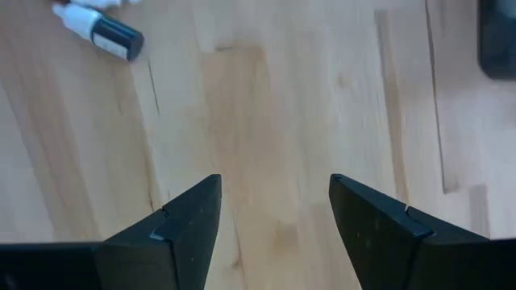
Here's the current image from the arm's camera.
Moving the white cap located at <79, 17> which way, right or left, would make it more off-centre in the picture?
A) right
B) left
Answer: B) left
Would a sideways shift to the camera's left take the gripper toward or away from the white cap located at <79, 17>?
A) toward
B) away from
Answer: A) toward
